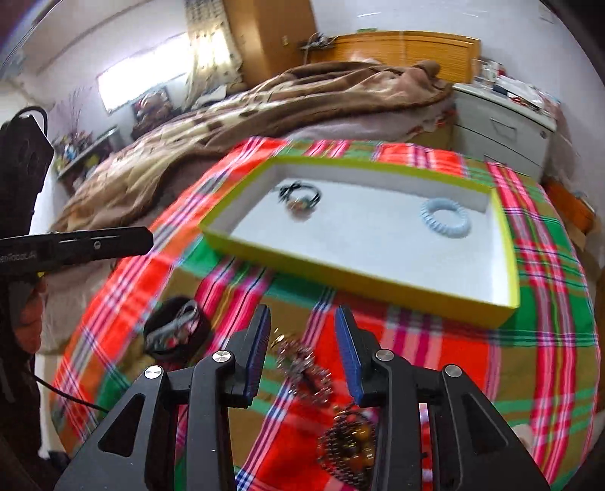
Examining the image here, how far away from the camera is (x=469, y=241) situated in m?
0.179

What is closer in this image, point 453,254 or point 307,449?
point 307,449

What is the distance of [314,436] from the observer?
108 millimetres

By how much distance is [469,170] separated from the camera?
0.254 metres

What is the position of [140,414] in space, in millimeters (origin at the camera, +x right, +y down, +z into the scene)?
(-52, 52, 48)

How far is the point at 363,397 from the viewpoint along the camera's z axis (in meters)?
0.064

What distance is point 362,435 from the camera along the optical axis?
9.4cm

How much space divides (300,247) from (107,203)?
29.25 inches

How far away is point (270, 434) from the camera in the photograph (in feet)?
0.366

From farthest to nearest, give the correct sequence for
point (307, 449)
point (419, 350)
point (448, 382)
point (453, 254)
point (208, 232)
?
point (208, 232) → point (453, 254) → point (419, 350) → point (307, 449) → point (448, 382)

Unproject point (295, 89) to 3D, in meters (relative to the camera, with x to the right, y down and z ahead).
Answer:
(-0.023, -0.757, 0.882)

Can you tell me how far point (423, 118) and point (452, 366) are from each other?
79.9 centimetres

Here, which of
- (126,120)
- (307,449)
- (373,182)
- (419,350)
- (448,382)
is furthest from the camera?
(126,120)

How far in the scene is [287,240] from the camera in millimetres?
221

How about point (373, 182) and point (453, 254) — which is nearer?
point (453, 254)

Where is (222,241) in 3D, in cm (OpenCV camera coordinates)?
(-7.1, -1.1, 20.2)

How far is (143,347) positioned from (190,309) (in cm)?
6.8

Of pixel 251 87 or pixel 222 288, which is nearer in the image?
pixel 222 288

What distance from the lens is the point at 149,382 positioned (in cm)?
5.6

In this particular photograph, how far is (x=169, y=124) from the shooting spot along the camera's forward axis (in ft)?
3.782

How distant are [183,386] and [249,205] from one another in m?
0.231

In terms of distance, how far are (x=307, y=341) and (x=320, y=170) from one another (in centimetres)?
20.5

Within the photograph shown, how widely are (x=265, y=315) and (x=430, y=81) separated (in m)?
0.975
